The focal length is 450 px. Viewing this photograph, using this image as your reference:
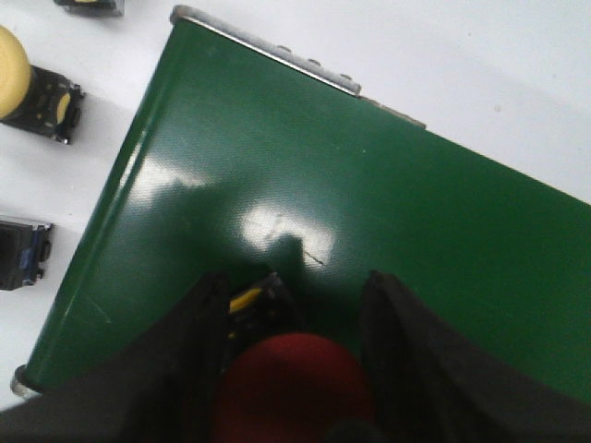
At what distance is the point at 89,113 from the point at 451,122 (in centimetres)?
20.0

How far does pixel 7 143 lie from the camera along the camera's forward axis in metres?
0.23

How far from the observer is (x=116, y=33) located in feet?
0.78

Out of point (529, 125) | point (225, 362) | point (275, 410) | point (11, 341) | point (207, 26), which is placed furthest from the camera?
point (529, 125)

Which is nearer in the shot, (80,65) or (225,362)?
(225,362)

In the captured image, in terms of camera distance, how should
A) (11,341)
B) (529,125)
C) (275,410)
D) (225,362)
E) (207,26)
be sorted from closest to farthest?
(275,410), (225,362), (207,26), (11,341), (529,125)

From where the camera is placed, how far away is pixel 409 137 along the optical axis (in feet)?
0.62

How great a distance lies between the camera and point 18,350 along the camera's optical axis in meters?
0.23

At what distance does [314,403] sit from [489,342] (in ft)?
0.40

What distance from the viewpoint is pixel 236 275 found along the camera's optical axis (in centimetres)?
17.8

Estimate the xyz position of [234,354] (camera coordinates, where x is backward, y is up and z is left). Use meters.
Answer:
(-0.160, -0.054, 0.022)

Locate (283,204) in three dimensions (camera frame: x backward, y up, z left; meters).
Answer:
(-0.181, -0.001, 0.005)

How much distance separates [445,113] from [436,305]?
12.4 cm

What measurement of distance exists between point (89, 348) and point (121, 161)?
7.1 centimetres

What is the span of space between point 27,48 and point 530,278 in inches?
10.41

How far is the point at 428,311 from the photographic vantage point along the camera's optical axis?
0.329 feet

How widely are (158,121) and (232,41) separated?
1.66 inches

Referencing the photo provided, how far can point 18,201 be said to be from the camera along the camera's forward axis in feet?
0.76

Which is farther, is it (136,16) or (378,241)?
(136,16)

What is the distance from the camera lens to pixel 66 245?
0.23 m

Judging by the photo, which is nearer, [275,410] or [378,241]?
[275,410]

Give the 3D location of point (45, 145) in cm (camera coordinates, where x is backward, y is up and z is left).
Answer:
(-23.3, 2.8, 12.8)

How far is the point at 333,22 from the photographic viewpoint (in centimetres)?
25.6
